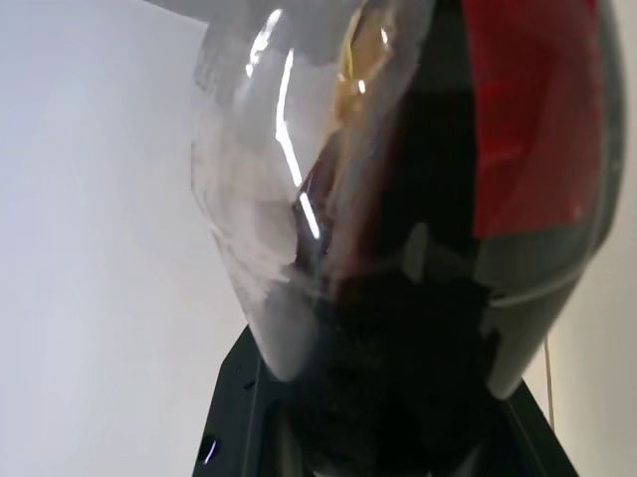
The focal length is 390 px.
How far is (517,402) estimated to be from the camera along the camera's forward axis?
0.228 ft

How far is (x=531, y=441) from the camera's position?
0.06m
